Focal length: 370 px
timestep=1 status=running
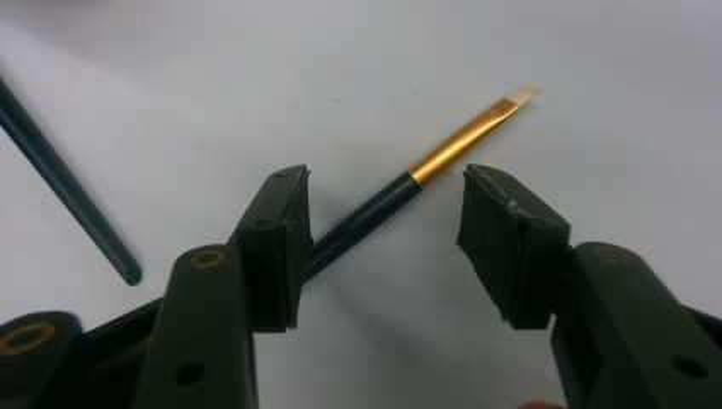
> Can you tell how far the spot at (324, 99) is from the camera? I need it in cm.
11.8 centimeters.
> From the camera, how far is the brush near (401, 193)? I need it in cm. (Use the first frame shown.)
11.0 centimeters.
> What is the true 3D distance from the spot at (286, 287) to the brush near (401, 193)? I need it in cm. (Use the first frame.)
4.9 centimeters.
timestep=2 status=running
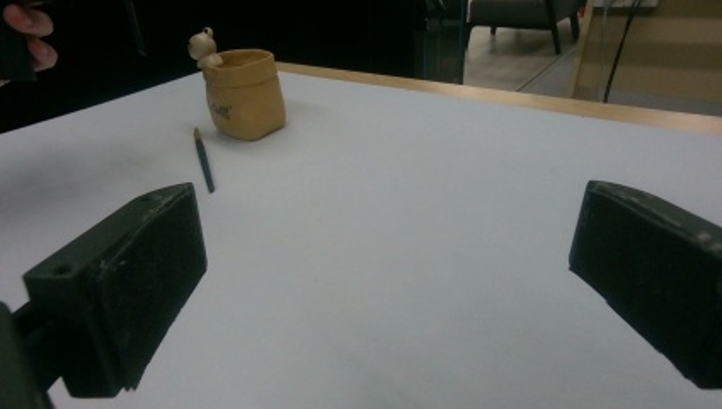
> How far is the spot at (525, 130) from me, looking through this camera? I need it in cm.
35.4 centimeters.
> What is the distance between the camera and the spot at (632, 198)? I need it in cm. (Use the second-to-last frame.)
10.8 centimeters.
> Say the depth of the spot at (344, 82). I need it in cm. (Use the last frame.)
53.0 centimeters.
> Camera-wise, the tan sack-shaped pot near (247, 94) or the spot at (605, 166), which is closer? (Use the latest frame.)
The spot at (605, 166).
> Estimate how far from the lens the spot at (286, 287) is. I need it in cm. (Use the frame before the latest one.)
7.5 centimeters.
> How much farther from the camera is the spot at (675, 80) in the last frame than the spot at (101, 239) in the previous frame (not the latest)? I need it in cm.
109.8 centimeters.
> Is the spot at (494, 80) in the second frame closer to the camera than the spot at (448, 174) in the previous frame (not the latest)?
No.
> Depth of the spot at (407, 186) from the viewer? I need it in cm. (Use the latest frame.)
29.3 centimeters.
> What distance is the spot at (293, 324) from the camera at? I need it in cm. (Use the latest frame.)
19.6 centimeters.
